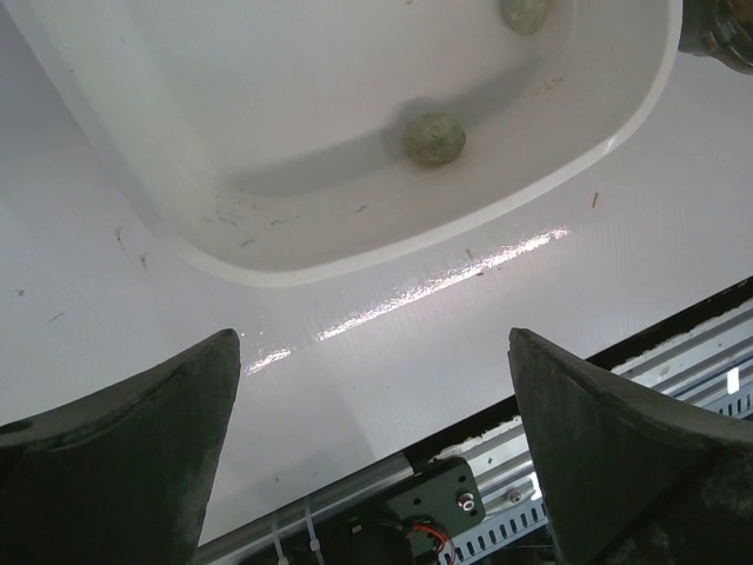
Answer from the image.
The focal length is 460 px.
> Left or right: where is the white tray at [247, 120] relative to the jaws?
left
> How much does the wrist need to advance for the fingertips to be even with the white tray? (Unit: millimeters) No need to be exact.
154
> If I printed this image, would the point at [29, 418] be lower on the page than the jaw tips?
yes
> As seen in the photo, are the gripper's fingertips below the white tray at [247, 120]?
yes
